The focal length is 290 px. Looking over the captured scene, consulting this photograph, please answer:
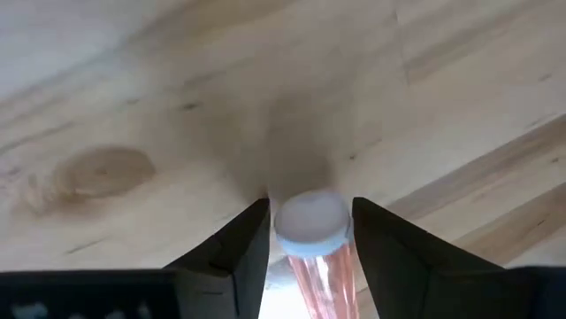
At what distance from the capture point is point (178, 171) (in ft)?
0.31

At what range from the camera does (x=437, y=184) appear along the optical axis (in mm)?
131

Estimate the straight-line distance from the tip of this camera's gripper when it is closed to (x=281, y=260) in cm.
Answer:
3.3

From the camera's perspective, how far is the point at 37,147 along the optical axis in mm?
82

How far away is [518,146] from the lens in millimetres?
136

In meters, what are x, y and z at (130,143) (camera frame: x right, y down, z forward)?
(-0.049, -0.005, 0.088)

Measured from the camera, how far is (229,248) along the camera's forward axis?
66 millimetres

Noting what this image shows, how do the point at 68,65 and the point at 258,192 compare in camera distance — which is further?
the point at 258,192

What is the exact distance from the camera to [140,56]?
0.262ft

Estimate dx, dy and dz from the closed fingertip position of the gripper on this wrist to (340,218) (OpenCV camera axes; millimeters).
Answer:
(7, 2, -9)

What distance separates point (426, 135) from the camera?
0.12 meters

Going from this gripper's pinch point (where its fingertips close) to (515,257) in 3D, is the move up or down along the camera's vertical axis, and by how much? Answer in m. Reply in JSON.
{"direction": "down", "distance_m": 0.042}

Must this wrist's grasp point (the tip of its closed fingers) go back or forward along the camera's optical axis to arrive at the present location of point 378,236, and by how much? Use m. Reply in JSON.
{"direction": "back", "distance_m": 0.027}

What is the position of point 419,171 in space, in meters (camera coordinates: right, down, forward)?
(0.057, 0.005, 0.125)

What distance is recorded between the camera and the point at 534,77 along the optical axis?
0.12m

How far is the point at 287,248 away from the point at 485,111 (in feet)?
0.33

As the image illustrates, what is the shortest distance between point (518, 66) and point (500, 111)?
0.02 meters

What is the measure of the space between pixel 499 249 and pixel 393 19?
15.0 centimetres

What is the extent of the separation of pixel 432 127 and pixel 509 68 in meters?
0.04

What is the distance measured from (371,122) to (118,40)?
0.282 ft

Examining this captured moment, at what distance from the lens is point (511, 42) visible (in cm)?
11.2

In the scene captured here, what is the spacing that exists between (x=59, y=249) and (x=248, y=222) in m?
0.07

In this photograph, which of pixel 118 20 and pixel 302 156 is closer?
pixel 118 20

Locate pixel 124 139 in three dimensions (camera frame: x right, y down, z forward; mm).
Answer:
(-50, -6, 87)

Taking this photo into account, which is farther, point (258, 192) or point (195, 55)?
point (258, 192)
